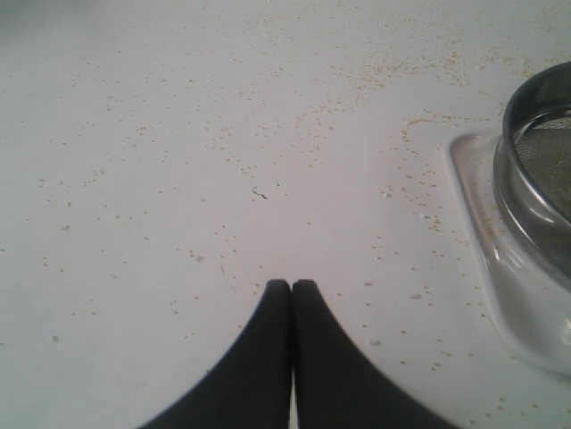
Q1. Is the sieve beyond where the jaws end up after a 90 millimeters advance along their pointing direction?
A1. Yes.

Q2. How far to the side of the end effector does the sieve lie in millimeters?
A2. 182 millimeters right.

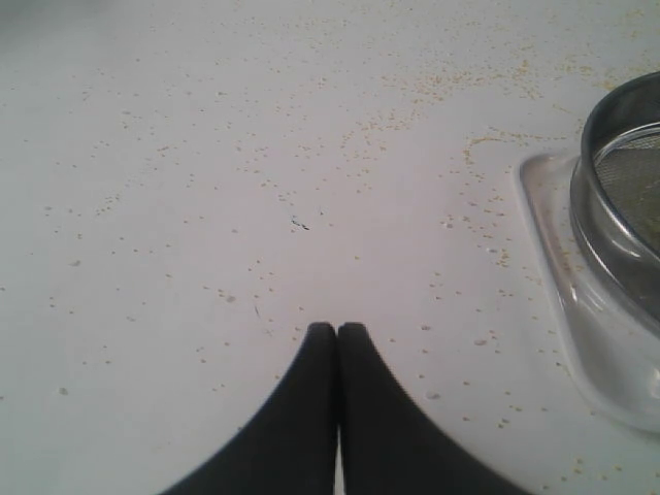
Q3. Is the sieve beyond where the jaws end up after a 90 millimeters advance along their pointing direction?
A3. Yes.

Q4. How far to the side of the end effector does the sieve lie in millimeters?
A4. 182 millimeters right.

